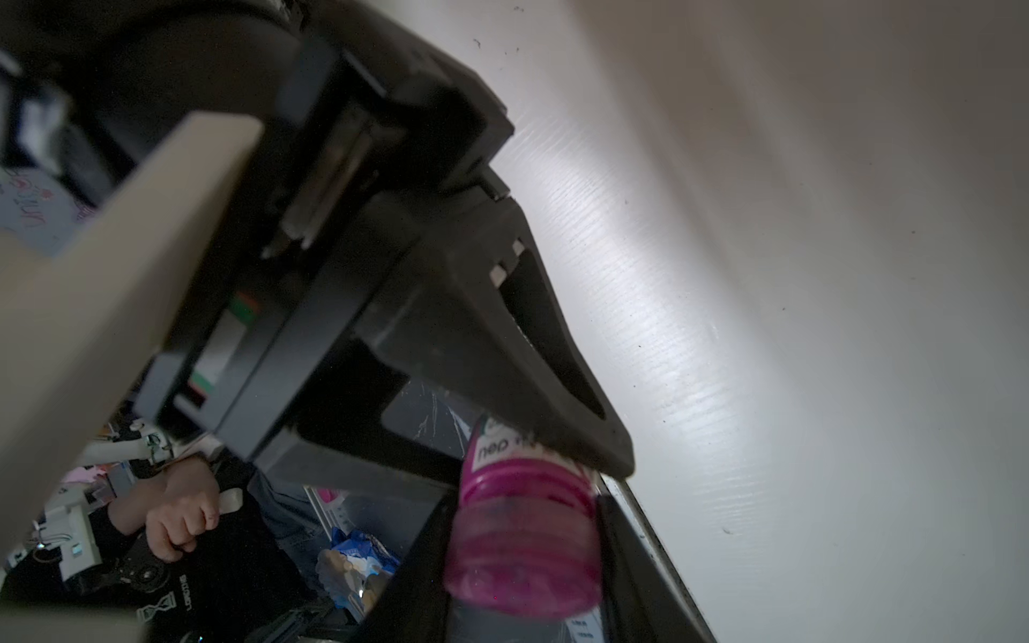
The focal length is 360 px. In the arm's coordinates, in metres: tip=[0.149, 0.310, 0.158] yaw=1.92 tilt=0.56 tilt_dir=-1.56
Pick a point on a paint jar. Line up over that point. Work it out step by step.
Paint jar: at (523, 552)
Spot straight below the gripper: (521, 521)
Gap right in the picture ≈ 0.009 m
Gap up in the picture ≈ 0.010 m (measured in the arm's xy plane; from this camera angle, the point appears below the landing spot)
Picture right, in the arm's axes = (cos(yaw), sin(yaw)) = (cos(1.92), sin(1.92)) = (-0.342, 0.940)
Picture up, in the arm's axes = (-sin(yaw), cos(yaw)) = (-0.940, -0.342)
Move = gap right × picture right + gap up × picture up = 0.009 × (-0.342, 0.940) + 0.010 × (-0.940, -0.342) = (-0.012, 0.005) m
Goal = tip + move = (0.149, 0.310) + (-0.012, 0.005) = (0.137, 0.315) m
Distance to move = √((-0.012)² + 0.005²) = 0.013 m
Lined up to begin with (within 0.02 m)? 0.013 < 0.02, so yes
